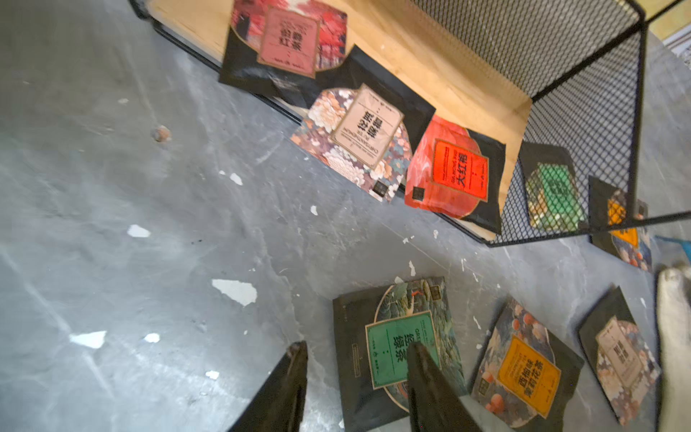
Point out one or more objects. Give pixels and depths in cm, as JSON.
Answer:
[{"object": "green-label tea bag", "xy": [389, 344], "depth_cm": 16.9}]

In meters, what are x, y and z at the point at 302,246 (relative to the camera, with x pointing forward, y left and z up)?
(0.167, 0.035, -0.018)

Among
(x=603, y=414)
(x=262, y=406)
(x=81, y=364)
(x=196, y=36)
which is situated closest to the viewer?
(x=262, y=406)

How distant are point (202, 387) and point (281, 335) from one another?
4.8cm

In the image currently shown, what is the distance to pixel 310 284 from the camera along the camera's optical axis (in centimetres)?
16.4

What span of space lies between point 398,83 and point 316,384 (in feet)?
0.692

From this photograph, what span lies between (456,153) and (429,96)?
0.051 meters

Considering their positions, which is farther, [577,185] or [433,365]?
[577,185]

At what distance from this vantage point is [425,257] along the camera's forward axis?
0.194 meters

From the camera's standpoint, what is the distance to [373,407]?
0.524 feet

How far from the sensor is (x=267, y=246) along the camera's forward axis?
0.160 metres

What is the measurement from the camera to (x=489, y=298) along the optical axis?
0.668 ft

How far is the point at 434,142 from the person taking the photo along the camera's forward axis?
0.632 feet

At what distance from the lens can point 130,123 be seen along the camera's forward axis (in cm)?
15.0

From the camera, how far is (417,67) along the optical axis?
0.682 ft

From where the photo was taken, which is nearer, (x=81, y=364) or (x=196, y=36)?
(x=81, y=364)

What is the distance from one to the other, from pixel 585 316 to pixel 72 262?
0.391m

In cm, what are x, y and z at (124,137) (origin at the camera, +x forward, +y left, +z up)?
(14.8, 13.9, 4.6)
